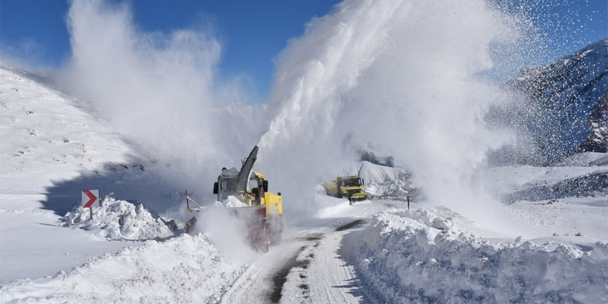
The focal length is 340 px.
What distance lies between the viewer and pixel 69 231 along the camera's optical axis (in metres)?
10.8

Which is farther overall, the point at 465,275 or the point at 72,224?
the point at 72,224

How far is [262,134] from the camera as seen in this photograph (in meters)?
19.3

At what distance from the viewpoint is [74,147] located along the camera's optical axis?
22.8 metres

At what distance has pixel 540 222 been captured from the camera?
2045 cm

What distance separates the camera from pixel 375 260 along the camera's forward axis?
912 cm

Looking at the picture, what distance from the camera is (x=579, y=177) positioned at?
42.2 m

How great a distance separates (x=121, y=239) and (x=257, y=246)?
14.0 ft

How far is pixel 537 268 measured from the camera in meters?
5.08

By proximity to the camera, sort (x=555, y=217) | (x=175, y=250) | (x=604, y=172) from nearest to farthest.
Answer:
(x=175, y=250) < (x=555, y=217) < (x=604, y=172)

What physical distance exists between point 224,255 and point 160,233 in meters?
3.64

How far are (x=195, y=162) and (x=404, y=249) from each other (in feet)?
70.7

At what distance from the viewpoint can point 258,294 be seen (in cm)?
688

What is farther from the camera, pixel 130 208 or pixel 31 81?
pixel 31 81

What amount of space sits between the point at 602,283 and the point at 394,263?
4199 millimetres

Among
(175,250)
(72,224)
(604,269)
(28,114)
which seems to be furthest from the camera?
(28,114)

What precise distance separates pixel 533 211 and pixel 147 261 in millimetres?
26341

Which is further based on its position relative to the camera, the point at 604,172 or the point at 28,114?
the point at 604,172

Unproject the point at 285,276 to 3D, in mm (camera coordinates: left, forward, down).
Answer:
(459, 8281, 3015)

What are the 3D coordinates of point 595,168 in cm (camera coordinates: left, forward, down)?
(-4219, 4962, 235)

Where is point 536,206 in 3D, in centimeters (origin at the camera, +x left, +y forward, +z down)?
(-1873, 2759, 437)

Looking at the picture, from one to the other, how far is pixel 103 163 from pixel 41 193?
283 inches

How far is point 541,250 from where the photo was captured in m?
5.28
